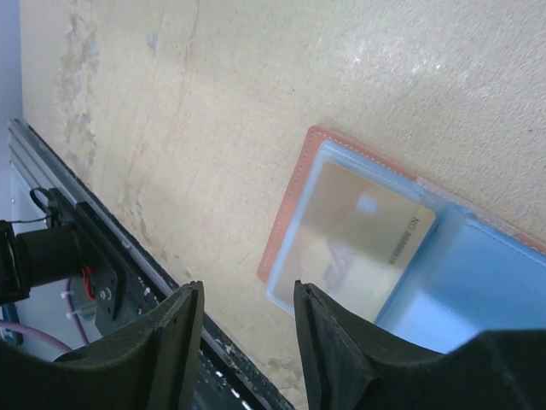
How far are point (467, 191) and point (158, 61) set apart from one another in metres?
0.238

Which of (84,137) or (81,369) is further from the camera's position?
(84,137)

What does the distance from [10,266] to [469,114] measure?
401 mm

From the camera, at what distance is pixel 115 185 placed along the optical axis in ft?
1.201

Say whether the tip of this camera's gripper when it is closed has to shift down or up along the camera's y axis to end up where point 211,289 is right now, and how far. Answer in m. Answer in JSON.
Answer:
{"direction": "down", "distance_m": 0.037}

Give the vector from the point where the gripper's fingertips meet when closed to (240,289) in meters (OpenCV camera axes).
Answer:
(-0.014, 0.031, 0.114)

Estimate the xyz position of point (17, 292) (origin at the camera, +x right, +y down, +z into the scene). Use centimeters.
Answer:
(-25.5, 8.7, 35.2)

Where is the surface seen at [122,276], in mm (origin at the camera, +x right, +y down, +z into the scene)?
(-155, 73, 371)

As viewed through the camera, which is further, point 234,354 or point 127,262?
point 127,262

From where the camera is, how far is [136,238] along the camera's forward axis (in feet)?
1.161

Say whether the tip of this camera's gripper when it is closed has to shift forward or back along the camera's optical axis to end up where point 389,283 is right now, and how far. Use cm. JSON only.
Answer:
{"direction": "forward", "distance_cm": 2.4}

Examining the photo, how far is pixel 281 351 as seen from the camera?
0.798ft

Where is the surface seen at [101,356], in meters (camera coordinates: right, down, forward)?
(-0.032, 0.029, 0.068)

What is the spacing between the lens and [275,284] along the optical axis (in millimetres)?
216

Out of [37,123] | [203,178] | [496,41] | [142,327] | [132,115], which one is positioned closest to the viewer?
[142,327]

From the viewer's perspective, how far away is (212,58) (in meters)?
0.244

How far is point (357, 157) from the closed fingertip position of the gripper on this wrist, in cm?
7.3

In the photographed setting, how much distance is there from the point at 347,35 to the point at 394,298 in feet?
0.412

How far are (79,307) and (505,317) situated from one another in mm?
480

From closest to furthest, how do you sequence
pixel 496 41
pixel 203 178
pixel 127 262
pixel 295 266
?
pixel 496 41, pixel 295 266, pixel 203 178, pixel 127 262

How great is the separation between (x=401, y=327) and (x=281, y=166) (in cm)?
10.7

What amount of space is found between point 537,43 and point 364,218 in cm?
8.9

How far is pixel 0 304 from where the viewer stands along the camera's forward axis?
0.337m

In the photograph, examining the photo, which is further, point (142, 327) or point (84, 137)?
point (84, 137)

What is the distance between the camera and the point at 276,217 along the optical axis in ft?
0.746

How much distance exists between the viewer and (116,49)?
325 mm

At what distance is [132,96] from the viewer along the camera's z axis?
12.50 inches
